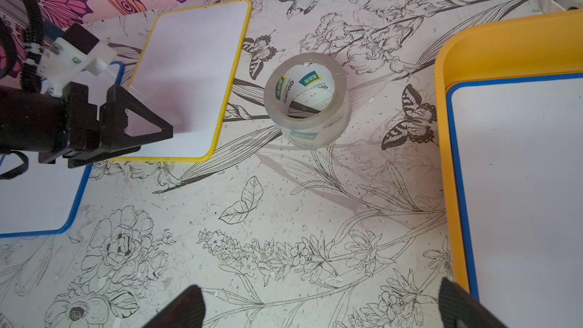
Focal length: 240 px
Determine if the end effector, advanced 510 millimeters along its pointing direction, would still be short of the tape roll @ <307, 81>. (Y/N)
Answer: N.
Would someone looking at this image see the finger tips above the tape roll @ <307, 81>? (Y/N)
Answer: N.
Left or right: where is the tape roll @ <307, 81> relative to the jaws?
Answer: Left.
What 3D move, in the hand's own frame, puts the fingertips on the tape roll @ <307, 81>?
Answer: Left 22 millimeters, then up 31 millimeters, then forward 281 millimeters.
